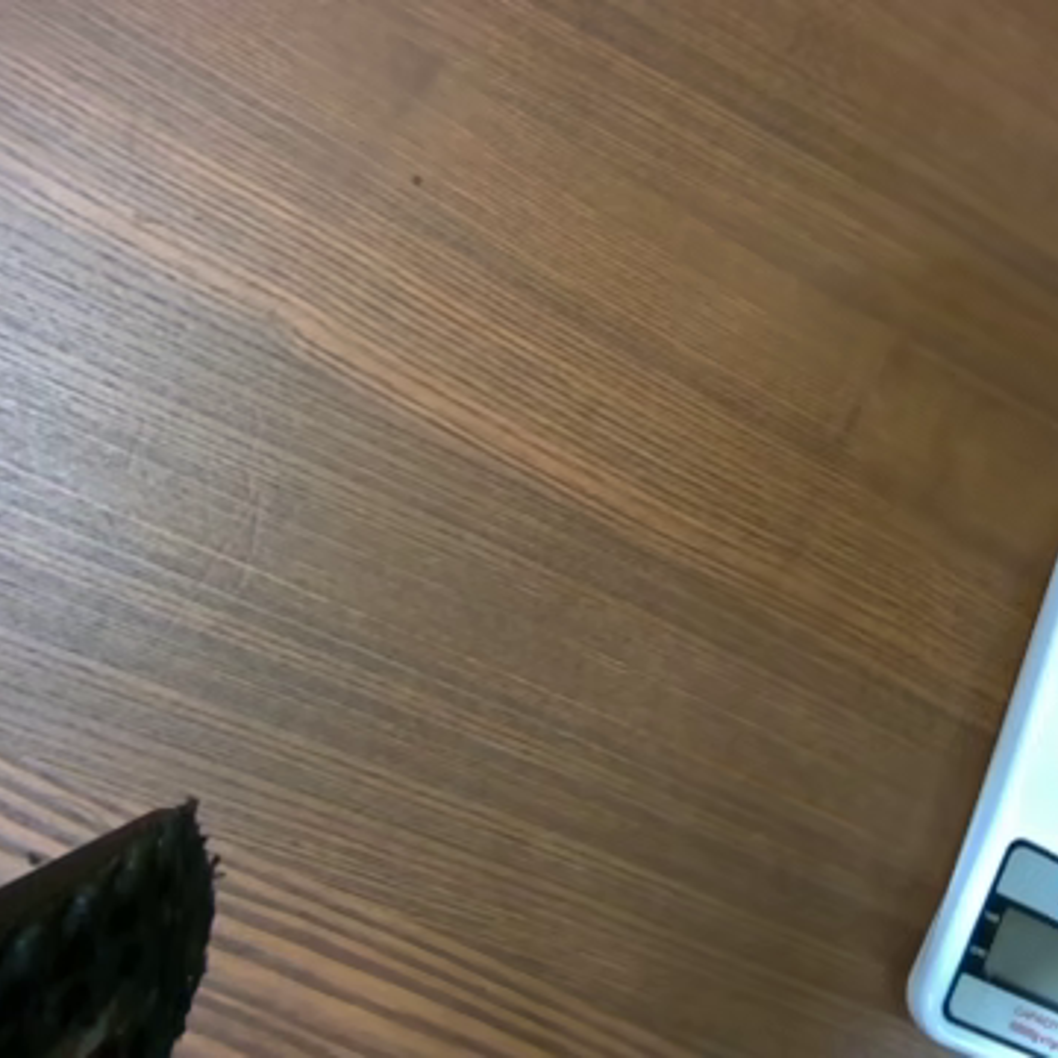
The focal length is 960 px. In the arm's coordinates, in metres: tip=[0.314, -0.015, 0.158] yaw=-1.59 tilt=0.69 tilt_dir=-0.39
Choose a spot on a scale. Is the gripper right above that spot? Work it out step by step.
Scale: at (1009, 985)
Spot straight below the gripper: (487, 761)
Offset right in the picture ≈ 0.148 m
Offset up in the picture ≈ -0.063 m
Picture right, in the arm's axes = (cos(yaw), sin(yaw)) = (cos(-1.59), sin(-1.59)) = (-0.019, -1.000)
Picture up, in the arm's axes = (-sin(yaw), cos(yaw)) = (1.000, -0.019)
Move = offset right × picture right + offset up × picture up = 0.148 × (-0.019, -1.000) + (-0.063) × (1.000, -0.019) = (-0.066, -0.147) m
Goal = tip + move = (0.314, -0.015) + (-0.066, -0.147) = (0.248, -0.162) m
Distance to move = √((-0.066)² + (-0.147)²) = 0.161 m
Lined up (within 0.02 m)? 0.161 ≥ 0.02, so no
